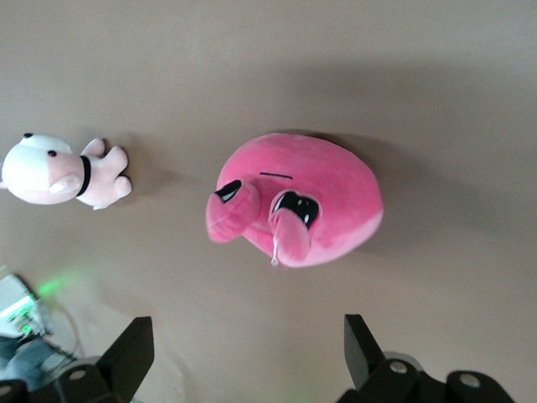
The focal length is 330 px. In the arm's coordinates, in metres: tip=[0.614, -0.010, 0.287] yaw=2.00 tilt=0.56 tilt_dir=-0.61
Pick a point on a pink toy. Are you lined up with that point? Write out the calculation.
Pink toy: pixel (295, 193)
Where the gripper would land: (344, 204)
Error right in the picture ≈ -0.032 m
Error up in the picture ≈ 0.018 m
Picture right, in the arm's axes = (cos(yaw), sin(yaw)) = (cos(2.00), sin(2.00)) = (-0.416, 0.909)
Picture up, in the arm's axes = (-sin(yaw), cos(yaw)) = (-0.909, -0.416)
Move = error right * picture right + error up * picture up = -0.032 * (-0.416, 0.909) + 0.018 * (-0.909, -0.416) = (-0.003, -0.037) m
Target = tip + move = (0.614, -0.010) + (-0.003, -0.037) = (0.611, -0.047) m
Distance to move = sqrt((-0.003)^2 + (-0.037)^2) = 0.037 m
Lined up (within 0.02 m)? 0.037 >= 0.02, so no
